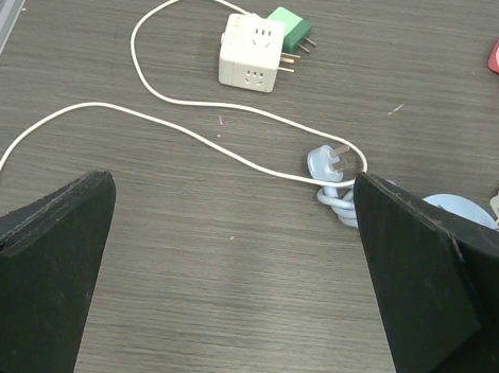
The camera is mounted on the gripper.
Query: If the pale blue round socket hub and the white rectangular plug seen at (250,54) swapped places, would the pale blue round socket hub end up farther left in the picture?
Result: yes
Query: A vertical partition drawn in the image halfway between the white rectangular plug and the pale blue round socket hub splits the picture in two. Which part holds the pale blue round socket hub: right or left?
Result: right
